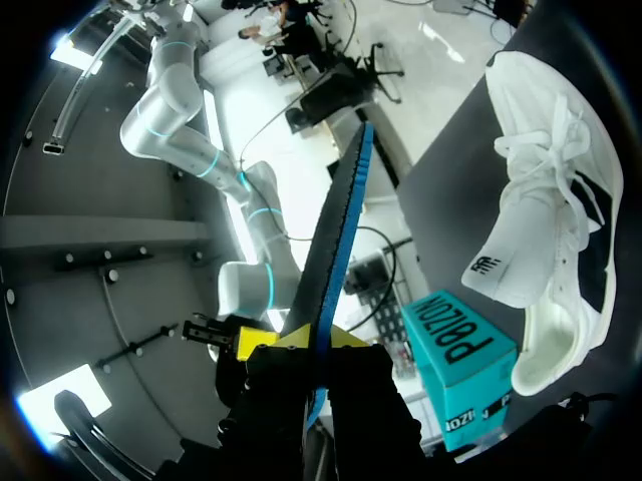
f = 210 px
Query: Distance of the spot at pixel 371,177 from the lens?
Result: 3.0 m
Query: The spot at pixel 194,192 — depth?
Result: 3.0 m
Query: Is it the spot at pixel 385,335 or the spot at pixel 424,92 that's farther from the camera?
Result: the spot at pixel 385,335
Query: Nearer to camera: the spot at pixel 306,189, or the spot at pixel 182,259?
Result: the spot at pixel 182,259
